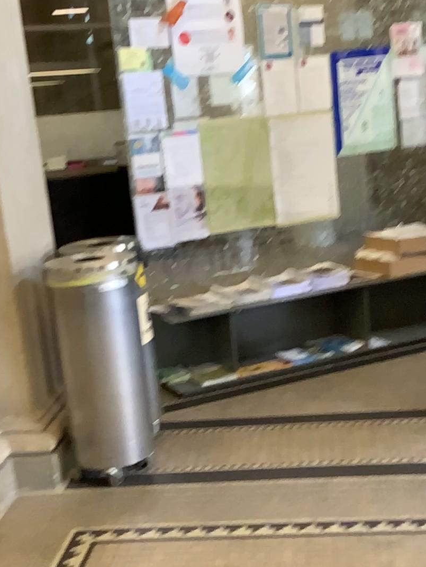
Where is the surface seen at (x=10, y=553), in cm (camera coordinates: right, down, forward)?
(-70, 93, 290)

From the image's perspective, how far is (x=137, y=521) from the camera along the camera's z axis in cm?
303

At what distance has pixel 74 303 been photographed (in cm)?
322

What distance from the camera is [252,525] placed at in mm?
2929

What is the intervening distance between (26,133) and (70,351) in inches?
38.2

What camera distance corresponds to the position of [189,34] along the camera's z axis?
4491 millimetres

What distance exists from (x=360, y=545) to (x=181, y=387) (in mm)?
1834

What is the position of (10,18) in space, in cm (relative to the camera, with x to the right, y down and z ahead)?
(-84, -110, 353)

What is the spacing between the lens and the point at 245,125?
4703mm

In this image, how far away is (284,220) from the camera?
488cm

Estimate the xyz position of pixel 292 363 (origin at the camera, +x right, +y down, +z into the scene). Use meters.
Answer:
(0.44, 0.44, 4.62)

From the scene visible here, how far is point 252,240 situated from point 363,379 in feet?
3.64

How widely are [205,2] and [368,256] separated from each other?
5.51ft

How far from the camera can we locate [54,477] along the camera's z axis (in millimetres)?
3422

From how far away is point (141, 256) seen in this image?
459cm

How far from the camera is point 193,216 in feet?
15.3
